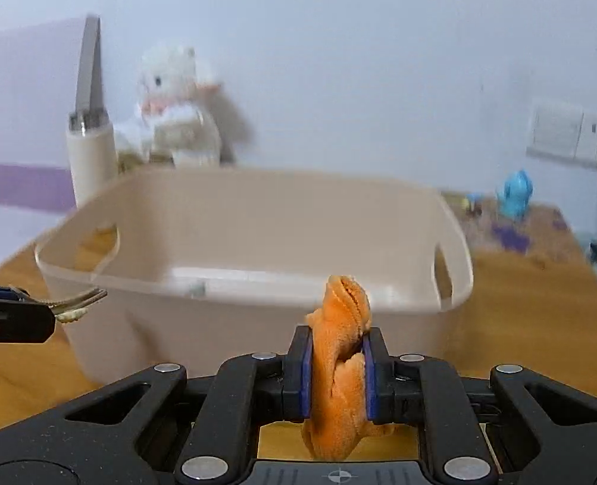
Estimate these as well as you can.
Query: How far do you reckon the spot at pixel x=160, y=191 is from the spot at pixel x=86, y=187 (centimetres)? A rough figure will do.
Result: approx 17 cm
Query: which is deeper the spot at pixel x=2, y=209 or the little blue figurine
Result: My answer is the spot at pixel x=2, y=209.
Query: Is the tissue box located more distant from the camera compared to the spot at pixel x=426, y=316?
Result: The camera can't see the tissue box from here.
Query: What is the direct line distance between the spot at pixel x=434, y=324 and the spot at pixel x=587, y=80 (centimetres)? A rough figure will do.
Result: Looks like 58 cm.
